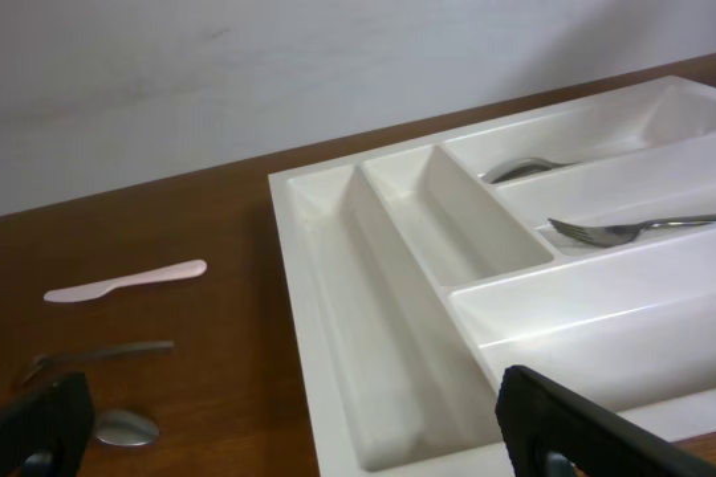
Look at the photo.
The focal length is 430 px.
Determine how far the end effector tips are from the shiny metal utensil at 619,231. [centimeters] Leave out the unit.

35.8

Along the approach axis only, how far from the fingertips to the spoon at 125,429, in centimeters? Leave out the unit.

12.5

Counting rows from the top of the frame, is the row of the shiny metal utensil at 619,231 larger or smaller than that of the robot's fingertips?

smaller

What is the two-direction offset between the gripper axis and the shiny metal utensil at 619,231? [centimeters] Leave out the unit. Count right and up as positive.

[25.7, -7.2]

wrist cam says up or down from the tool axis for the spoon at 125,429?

down

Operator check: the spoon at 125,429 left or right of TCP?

left

